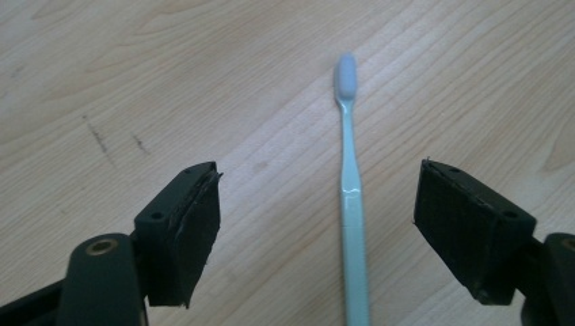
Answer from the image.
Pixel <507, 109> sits 7.1 inches from the camera.
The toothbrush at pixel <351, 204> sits 6.8 inches from the camera.
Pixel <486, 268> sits 2.8 inches from the camera.
